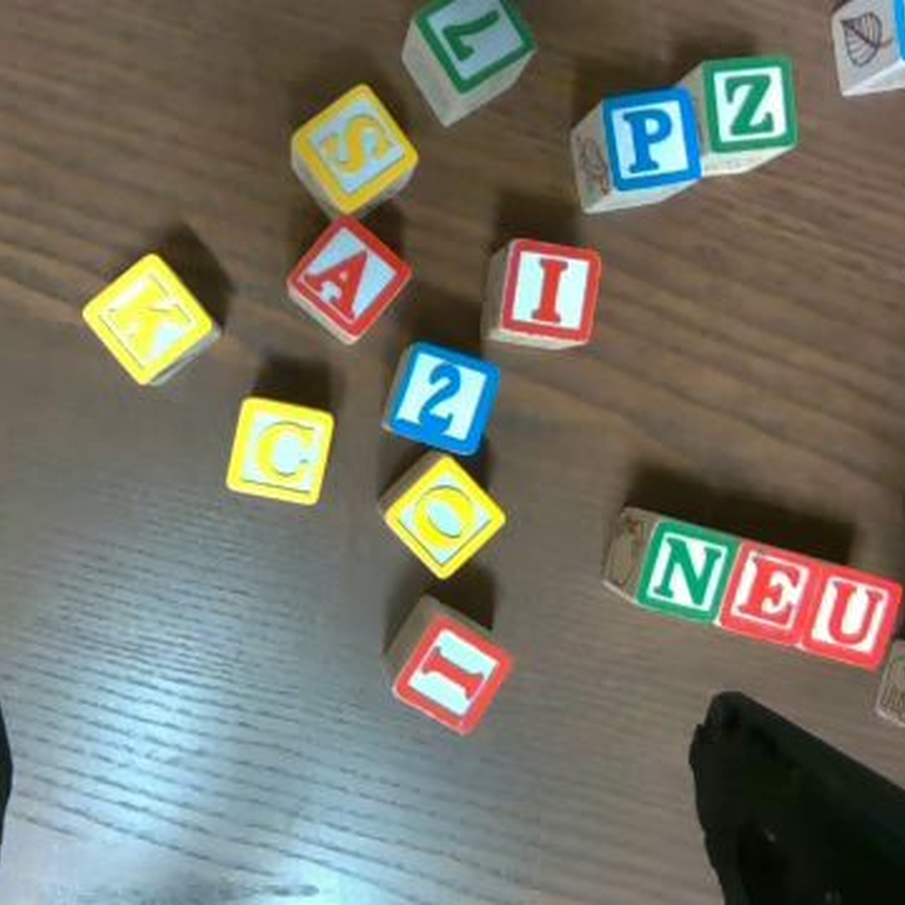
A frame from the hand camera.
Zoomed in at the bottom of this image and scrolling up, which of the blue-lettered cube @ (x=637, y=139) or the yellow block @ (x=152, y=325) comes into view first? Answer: the yellow block
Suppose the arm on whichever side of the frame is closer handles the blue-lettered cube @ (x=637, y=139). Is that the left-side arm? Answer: no
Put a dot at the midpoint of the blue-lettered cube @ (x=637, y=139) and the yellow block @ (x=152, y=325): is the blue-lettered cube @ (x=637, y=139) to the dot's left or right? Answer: right
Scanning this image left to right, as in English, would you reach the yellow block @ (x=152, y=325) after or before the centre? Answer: before
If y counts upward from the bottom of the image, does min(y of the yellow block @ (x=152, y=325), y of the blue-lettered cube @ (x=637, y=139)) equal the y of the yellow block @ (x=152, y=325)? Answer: yes
